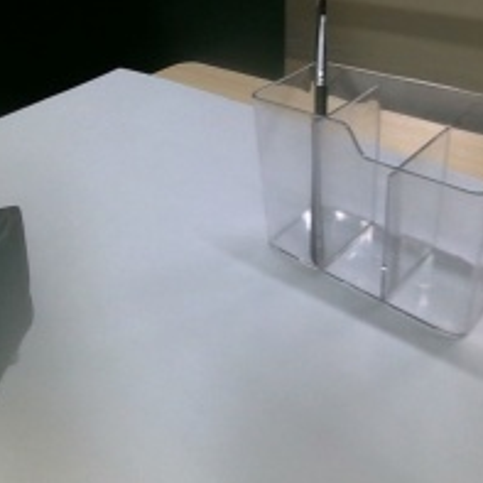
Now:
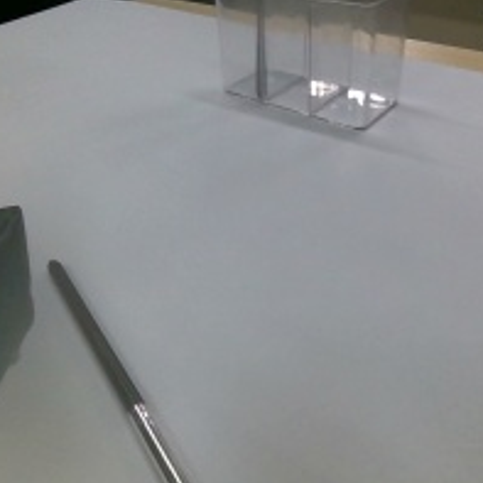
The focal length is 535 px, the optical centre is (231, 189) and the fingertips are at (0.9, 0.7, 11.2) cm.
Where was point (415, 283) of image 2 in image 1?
out of view
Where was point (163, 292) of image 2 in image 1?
out of view
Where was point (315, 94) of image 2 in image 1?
[390, 266]
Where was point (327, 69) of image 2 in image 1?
[406, 229]
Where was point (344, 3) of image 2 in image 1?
[441, 183]
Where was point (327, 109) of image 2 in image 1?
[406, 289]
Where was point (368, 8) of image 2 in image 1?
[477, 192]
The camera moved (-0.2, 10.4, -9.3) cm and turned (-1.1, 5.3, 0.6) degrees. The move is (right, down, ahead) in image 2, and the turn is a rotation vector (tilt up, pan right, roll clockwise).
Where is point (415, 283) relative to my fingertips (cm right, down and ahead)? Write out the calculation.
Match in image 1: out of view, so can't triangulate
Estimated depth ≈ 24.1 cm
Right of the camera = (x - centre x) * depth / focal length = (415 - 231) * 24.1 / 535 = 8.3 cm
Down from the camera = (y - centre y) * depth / focal length = (283 - 189) * 24.1 / 535 = 4.2 cm
From the fingertips = (right, down, depth) - fingertips = (8.3, 4.2, 24.1) - (0.9, 0.7, 11.2) = (7.4, 3.5, 12.9) cm
Between the fingers? no
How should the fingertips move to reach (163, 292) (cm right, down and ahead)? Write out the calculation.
Match in image 1: out of view, so can't triangulate
Estimated depth ≈ 24.8 cm
Right of the camera = (x - centre x) * depth / focal length = (163 - 231) * 24.8 / 535 = -3.2 cm
Down from the camera = (y - centre y) * depth / focal length = (292 - 189) * 24.8 / 535 = 4.8 cm
From the fingertips = (right, down, depth) - fingertips = (-3.2, 4.8, 24.8) - (0.9, 0.7, 11.2) = (-4.1, 4.1, 13.6) cm
Between the fingers? no
